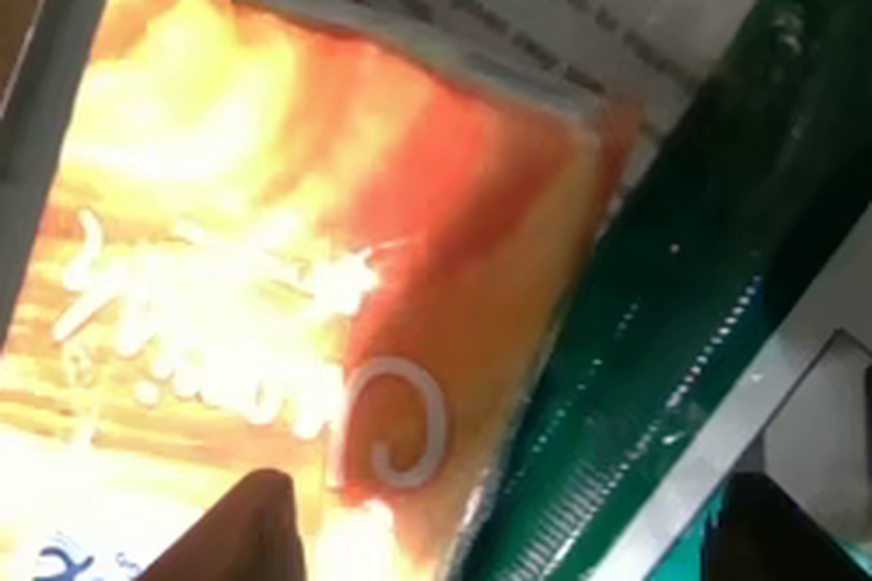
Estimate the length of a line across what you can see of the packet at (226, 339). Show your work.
Actual span ≈ 5.1 cm
Opposite edges: (28, 263), (502, 446)
Apparent span = √((502 − 28)² + (446 − 263)²) = 508 px
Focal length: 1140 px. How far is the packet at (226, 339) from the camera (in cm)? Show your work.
Depth = focal length × actual span / apparent span = 1140 × 5.1 / 508 = 11.4 cm
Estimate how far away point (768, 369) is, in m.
0.116
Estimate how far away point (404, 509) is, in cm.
10.5
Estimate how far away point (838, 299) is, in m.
0.113
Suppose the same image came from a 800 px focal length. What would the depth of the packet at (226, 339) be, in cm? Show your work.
Depth = focal length × actual span / apparent span = 800 × 5.1 / 508 = 8.0 cm
